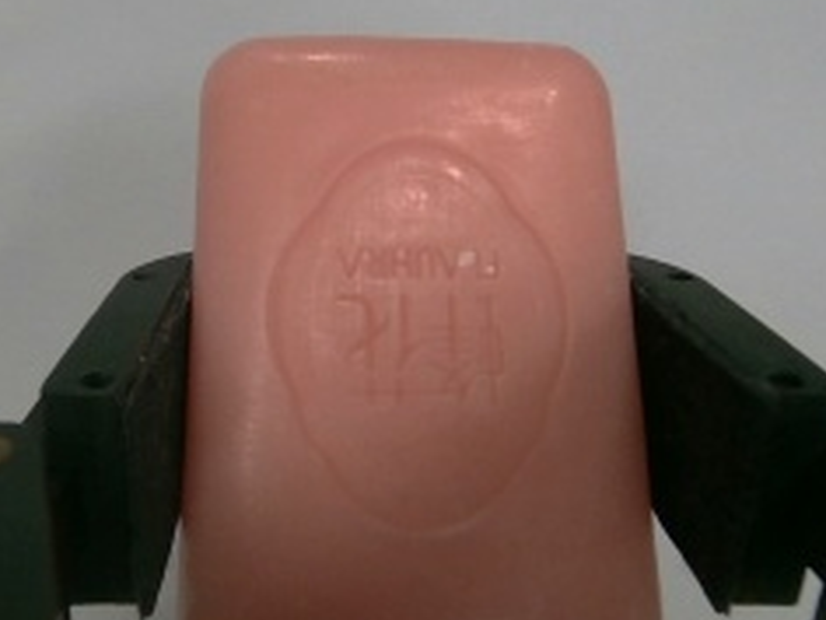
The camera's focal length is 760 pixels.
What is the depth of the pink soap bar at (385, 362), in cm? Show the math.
Actual span ≈ 4.4 cm
Edge pixels: (194, 362), (631, 362)
Apparent span = 631 - 194 = 437 px
Depth = focal length * actual span / apparent span = 760 * 4.4 / 437 = 7.7 cm
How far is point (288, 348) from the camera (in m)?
0.073
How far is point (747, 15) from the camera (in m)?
0.188
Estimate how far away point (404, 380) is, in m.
0.072
